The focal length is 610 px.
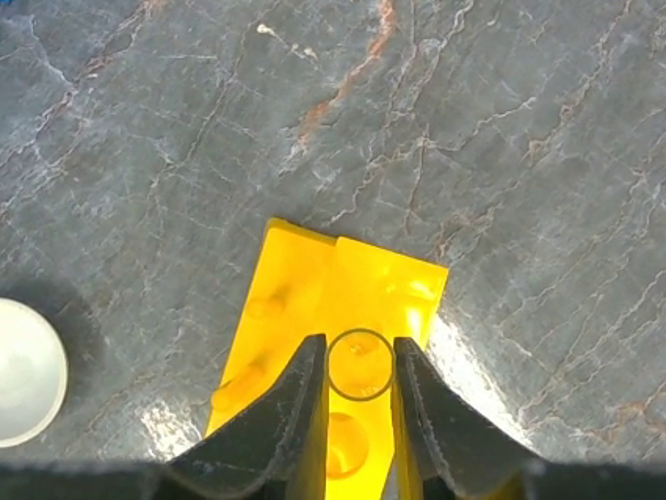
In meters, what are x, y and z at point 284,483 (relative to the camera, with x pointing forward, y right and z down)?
(0.067, -0.005, 0.026)

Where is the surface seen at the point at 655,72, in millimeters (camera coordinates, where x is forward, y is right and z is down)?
(291, 158, -87)

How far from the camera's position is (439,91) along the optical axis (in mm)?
296

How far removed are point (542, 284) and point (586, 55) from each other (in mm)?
114

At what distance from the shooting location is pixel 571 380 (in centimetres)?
28.4

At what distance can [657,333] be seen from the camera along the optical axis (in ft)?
0.930

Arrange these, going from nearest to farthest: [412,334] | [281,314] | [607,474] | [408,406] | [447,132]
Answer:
1. [607,474]
2. [408,406]
3. [412,334]
4. [281,314]
5. [447,132]

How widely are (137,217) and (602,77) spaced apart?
0.771ft

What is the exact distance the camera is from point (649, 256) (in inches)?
11.25

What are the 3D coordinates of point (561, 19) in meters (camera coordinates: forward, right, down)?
(0.295, 0.112, -0.113)

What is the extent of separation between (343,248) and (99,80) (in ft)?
0.566

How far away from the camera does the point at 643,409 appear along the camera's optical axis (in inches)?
11.07

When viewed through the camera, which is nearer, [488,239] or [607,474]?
[607,474]

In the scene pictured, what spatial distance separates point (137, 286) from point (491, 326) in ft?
0.557

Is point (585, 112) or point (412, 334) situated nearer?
point (412, 334)

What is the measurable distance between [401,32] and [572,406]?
198mm

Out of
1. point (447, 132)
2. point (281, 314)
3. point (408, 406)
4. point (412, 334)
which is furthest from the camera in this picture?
point (447, 132)

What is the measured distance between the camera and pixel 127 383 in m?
0.294

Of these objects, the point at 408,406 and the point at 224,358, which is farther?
the point at 224,358

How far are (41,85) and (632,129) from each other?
0.287 metres

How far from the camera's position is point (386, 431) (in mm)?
197

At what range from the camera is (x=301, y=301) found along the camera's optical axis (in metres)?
0.272

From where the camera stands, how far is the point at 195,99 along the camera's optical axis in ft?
0.987
